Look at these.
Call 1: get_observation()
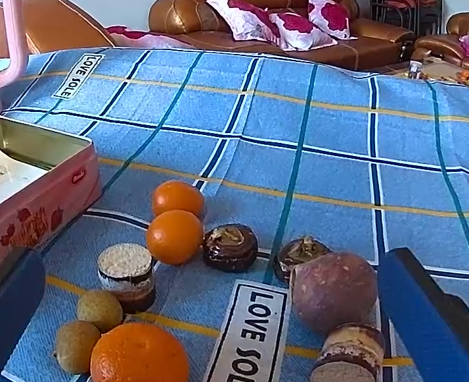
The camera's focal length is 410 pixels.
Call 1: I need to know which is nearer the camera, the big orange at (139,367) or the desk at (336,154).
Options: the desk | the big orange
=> the big orange
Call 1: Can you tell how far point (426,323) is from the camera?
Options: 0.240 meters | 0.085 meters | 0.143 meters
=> 0.085 meters
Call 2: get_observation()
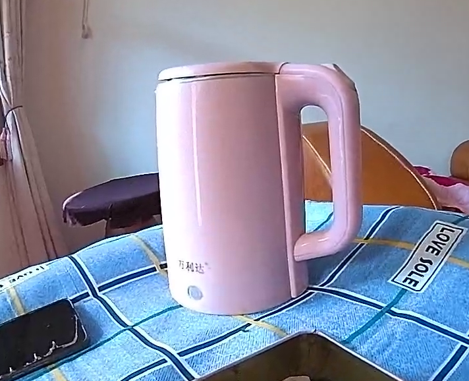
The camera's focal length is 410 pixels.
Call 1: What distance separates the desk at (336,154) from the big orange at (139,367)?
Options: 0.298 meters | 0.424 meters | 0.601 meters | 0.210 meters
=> 0.298 meters
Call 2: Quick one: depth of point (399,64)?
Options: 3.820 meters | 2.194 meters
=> 2.194 meters
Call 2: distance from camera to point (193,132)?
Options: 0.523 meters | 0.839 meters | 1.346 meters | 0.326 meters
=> 0.326 meters
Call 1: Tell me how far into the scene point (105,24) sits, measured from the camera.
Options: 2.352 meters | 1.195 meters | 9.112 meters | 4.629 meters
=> 2.352 meters
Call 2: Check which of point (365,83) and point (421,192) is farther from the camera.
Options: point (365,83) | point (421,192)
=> point (365,83)
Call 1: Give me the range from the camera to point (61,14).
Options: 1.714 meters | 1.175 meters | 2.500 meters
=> 1.175 meters
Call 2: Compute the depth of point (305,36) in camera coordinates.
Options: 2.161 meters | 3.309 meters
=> 2.161 meters
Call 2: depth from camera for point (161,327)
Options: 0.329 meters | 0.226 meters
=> 0.329 meters
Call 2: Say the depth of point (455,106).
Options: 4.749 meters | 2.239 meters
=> 2.239 meters
